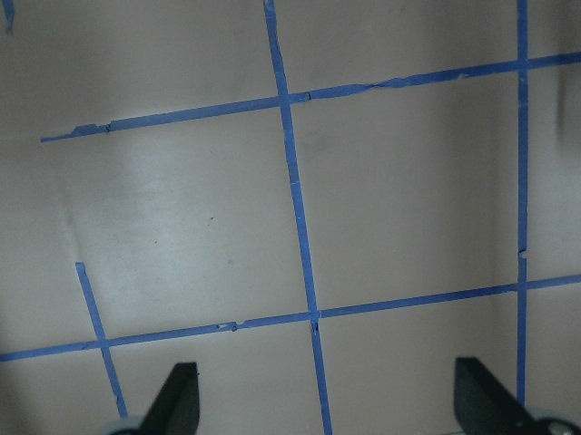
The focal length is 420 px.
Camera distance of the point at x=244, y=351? About 49.3 cm
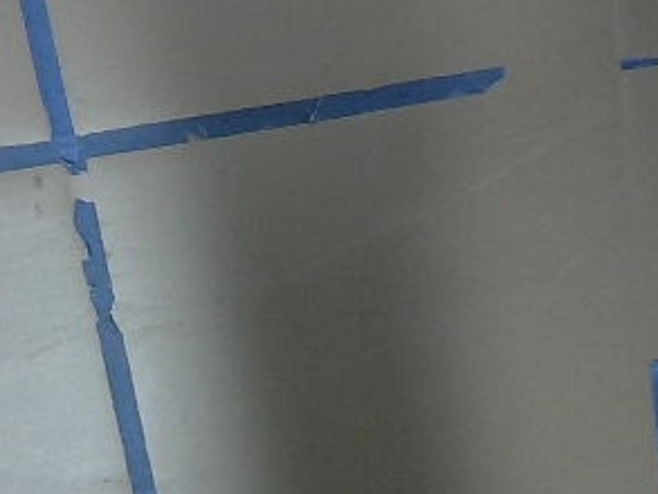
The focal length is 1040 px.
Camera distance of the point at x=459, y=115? About 44.5 cm
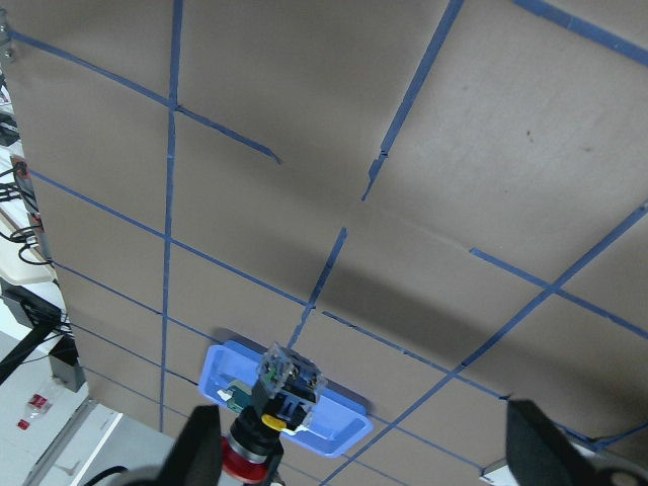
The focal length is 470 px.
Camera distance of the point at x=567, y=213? About 46.1 cm
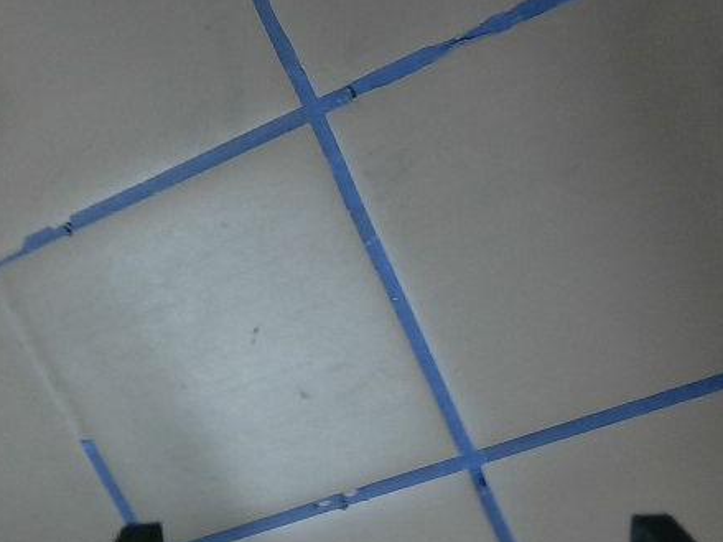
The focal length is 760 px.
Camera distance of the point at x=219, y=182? About 46.3 cm
